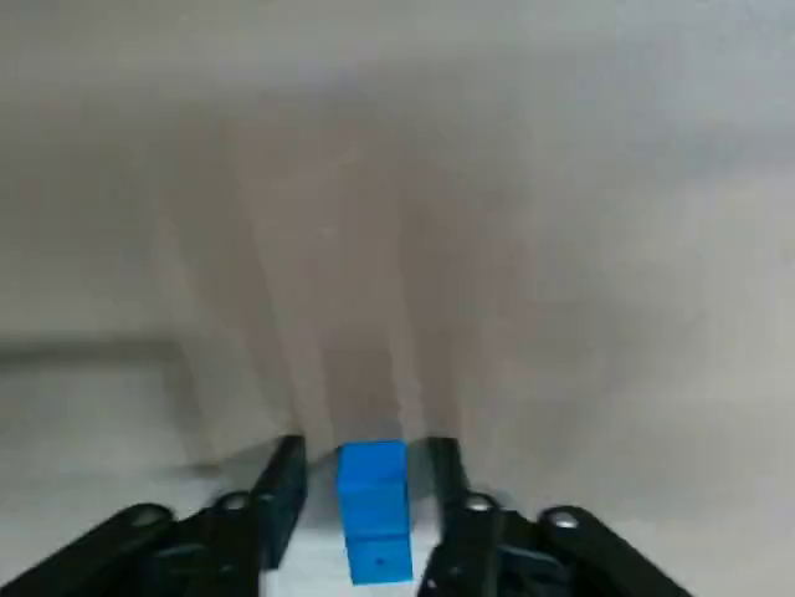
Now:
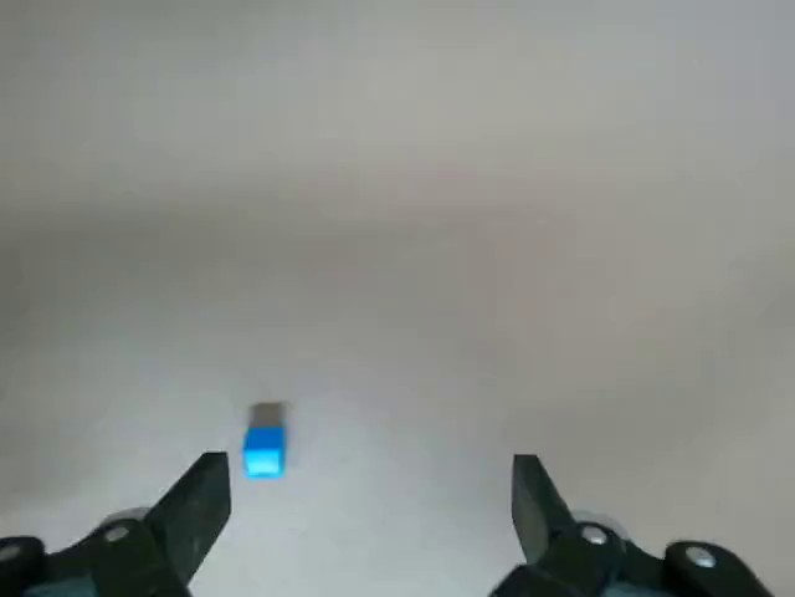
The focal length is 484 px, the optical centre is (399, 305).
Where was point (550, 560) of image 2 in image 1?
on the gripper
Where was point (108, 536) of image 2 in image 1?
on the gripper
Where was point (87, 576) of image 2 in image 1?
on the gripper
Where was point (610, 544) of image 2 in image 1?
on the gripper
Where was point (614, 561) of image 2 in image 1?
on the gripper
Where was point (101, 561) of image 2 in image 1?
on the gripper
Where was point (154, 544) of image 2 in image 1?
on the gripper
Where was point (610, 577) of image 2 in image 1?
on the gripper
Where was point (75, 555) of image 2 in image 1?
on the gripper
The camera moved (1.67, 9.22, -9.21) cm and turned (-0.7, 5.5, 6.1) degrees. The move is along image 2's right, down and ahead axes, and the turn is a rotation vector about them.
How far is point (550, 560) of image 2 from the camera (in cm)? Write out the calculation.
Same point in image 1: it moves with the camera, so can't triangulate
Depth ~ 8.7 cm
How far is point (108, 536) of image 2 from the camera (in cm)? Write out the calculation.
Same point in image 1: it moves with the camera, so can't triangulate
Depth ~ 9.5 cm
